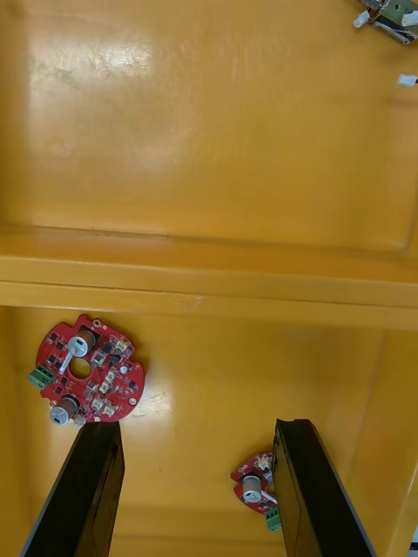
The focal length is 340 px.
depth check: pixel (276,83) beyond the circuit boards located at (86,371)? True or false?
false
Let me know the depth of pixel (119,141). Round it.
roughly 23 cm
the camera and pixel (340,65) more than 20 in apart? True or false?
false
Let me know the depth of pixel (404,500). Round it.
roughly 24 cm
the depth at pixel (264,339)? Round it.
roughly 27 cm
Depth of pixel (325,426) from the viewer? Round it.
roughly 30 cm
